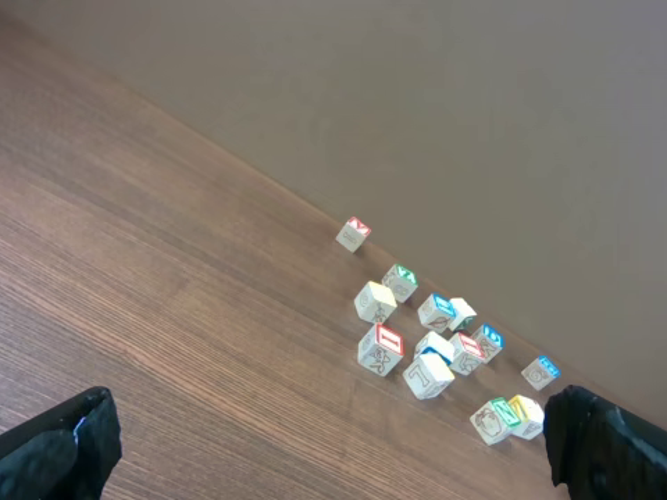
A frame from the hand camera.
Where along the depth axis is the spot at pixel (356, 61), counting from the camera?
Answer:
0.547 m
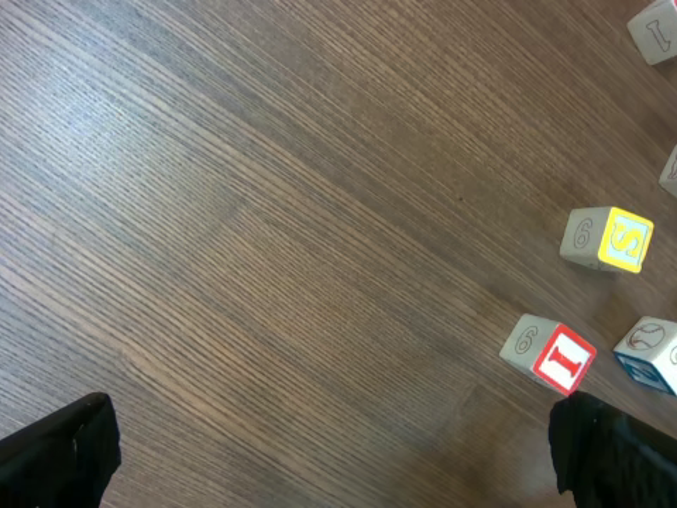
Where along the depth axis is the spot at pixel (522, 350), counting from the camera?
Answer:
0.246 m
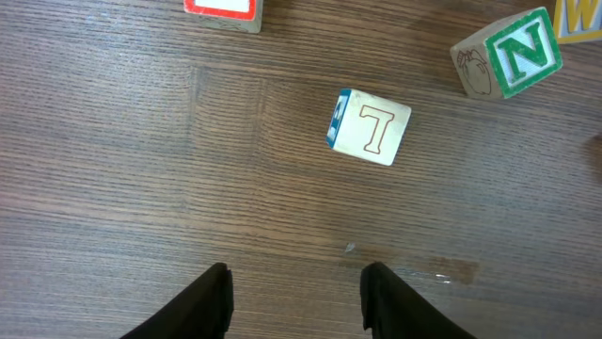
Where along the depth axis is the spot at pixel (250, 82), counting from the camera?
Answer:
0.165 m
